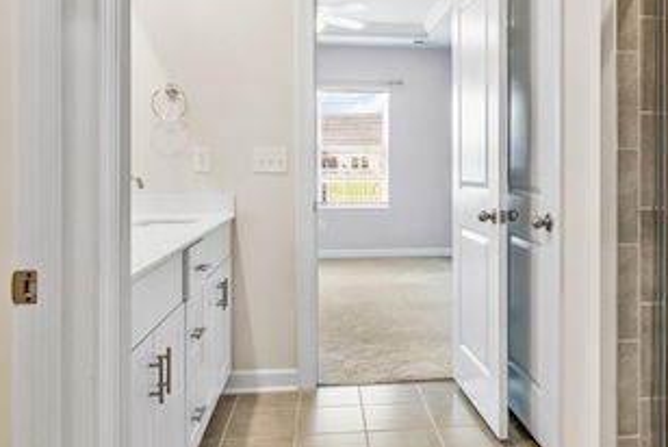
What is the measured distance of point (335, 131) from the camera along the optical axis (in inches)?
291

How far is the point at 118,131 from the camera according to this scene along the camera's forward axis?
1153 mm

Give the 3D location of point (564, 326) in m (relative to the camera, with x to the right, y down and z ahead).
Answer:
(0.77, 0.34, 2.12)

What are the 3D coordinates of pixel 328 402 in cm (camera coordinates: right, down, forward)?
(-1, 80, 304)

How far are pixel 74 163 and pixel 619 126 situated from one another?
4.68 ft

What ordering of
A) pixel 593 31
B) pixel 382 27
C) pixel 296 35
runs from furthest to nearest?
pixel 382 27, pixel 296 35, pixel 593 31

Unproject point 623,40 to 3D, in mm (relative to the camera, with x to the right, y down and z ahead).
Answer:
(836, -528, 1746)

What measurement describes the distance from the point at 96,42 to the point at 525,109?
184cm

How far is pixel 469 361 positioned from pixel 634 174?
1351 millimetres

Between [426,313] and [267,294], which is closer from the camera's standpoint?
[267,294]

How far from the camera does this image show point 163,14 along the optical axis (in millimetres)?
3051

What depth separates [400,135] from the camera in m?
7.35

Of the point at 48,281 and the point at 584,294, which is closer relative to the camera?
the point at 48,281

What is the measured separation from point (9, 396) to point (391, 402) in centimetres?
211

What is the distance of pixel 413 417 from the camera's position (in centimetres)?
281

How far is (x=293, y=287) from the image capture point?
3170mm

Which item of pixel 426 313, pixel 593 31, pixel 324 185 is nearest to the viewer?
pixel 593 31

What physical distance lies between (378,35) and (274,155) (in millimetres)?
4062

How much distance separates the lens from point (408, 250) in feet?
24.5

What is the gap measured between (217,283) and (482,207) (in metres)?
1.14

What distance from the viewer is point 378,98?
23.9ft

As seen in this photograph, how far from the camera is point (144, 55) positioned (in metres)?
3.07

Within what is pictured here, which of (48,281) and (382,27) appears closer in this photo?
(48,281)
